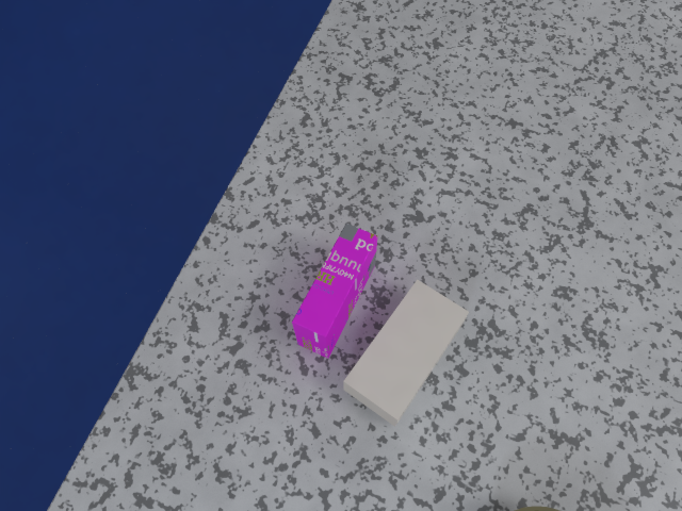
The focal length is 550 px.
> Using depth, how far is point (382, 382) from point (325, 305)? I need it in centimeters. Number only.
7.8
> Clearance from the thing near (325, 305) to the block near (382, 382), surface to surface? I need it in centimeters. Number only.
2.7
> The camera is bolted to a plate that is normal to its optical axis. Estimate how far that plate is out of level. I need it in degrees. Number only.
27
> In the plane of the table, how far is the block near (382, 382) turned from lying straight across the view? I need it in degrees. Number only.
54
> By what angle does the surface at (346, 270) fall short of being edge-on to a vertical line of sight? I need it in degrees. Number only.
90
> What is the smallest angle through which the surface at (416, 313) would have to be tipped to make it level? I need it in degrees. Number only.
0
